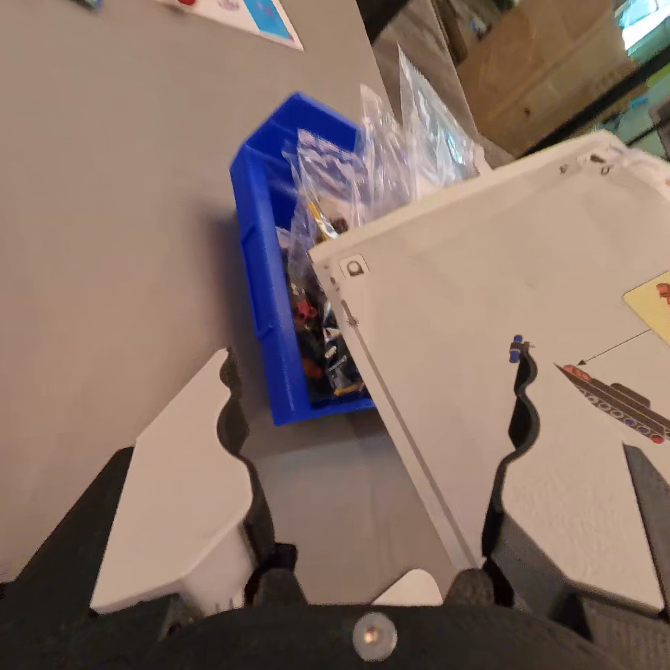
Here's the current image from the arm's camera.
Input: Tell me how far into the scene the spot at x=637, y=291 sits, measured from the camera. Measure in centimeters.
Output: Roughly 15.7 cm from the viewpoint.
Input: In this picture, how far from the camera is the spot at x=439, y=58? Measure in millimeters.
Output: Looks like 2986 mm.
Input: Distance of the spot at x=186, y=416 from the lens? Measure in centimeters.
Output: Its depth is about 9.6 cm.
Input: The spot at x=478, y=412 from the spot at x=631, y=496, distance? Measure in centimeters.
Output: About 8.7 cm, straight-line.
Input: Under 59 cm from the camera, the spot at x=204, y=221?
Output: Yes.
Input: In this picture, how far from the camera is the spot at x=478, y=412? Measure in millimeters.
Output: 151 mm.
